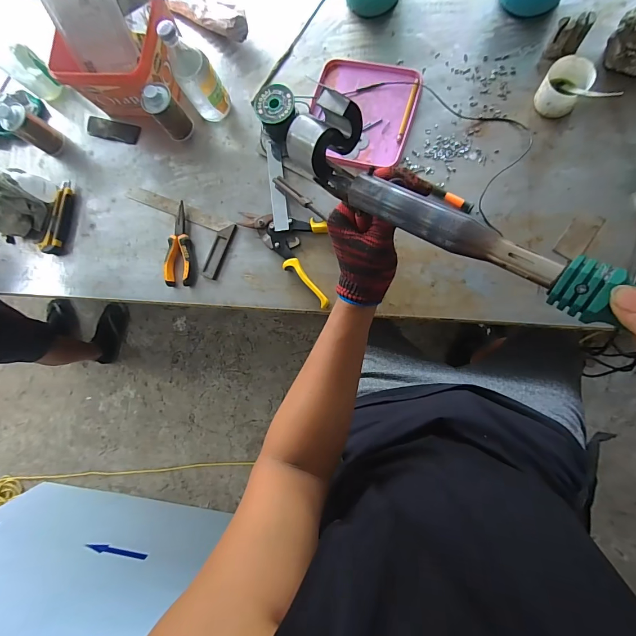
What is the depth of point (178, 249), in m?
0.65
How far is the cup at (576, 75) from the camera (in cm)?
55.2
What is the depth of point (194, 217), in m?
0.66
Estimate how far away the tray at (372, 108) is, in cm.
62.4
